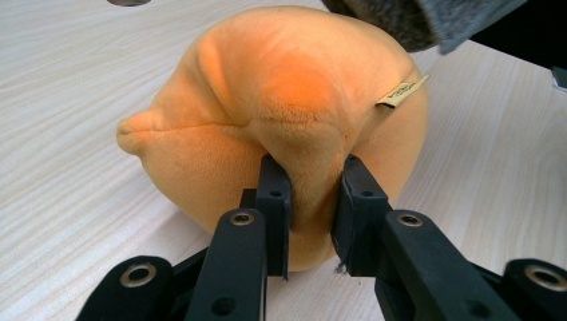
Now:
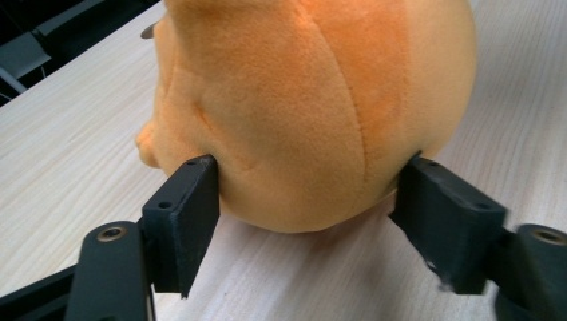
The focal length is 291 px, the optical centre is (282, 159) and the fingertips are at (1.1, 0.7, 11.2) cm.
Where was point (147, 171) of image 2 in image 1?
[98, 150]
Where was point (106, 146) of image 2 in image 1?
[48, 109]
